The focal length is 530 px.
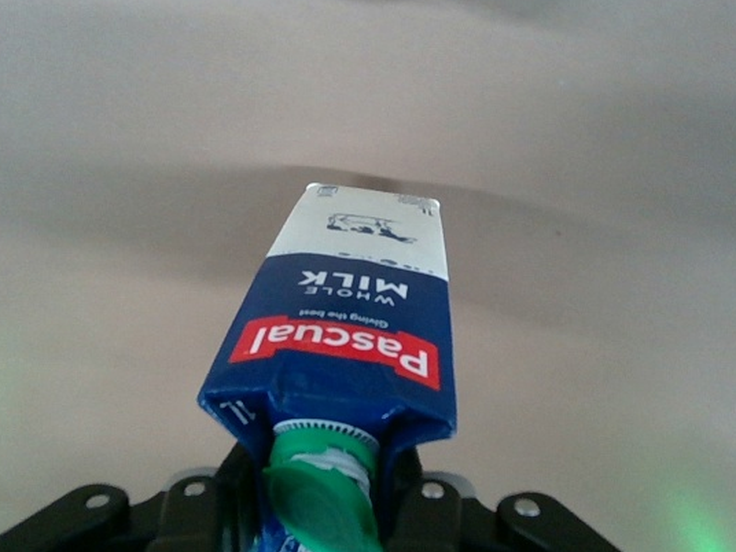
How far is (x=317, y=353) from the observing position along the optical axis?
13.9 centimetres

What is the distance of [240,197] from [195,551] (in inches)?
11.60

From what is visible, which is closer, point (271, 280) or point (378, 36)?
point (271, 280)

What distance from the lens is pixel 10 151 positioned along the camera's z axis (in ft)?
1.144

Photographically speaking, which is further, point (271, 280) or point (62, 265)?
point (62, 265)

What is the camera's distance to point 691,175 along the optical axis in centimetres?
34.4

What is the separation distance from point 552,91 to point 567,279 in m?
0.135

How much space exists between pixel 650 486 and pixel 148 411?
45.7 centimetres

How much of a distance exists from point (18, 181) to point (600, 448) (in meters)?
0.506

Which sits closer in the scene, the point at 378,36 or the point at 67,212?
the point at 378,36

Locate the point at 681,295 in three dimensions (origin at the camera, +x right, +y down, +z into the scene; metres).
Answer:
(0.229, 0.014, 0.389)

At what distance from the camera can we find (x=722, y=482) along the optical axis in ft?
1.594

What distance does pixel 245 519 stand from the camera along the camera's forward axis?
0.432 ft

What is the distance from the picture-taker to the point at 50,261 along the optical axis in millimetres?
390

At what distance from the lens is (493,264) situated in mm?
380

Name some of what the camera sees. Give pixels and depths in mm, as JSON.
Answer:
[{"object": "milk", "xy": [352, 328], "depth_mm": 151}]

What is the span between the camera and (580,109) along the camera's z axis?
325 millimetres

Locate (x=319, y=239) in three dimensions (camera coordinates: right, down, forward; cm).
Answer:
(-1.9, -1.4, 21.1)
